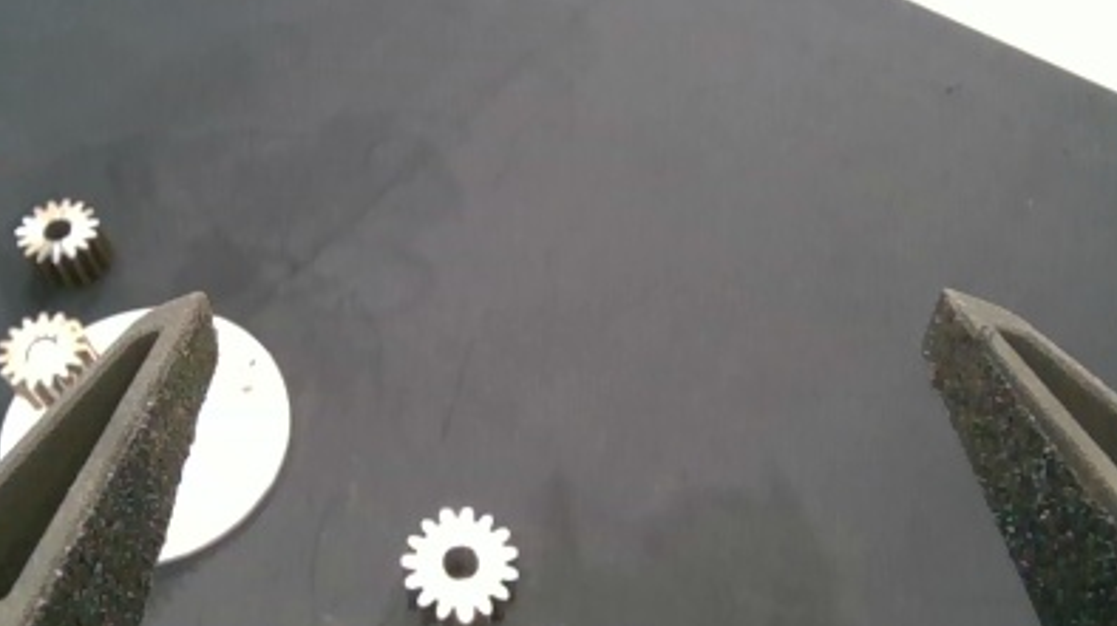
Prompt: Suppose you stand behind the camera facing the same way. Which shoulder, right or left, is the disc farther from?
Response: Right

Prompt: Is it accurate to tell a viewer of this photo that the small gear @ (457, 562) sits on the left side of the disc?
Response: No

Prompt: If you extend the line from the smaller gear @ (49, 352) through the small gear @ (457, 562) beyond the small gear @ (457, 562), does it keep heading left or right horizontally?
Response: Right

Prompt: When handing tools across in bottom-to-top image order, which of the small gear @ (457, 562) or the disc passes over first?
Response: The small gear

